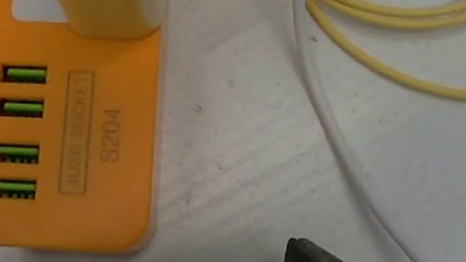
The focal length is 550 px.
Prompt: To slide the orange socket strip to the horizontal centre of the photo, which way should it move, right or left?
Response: right

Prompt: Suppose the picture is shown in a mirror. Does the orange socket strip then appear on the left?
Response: no

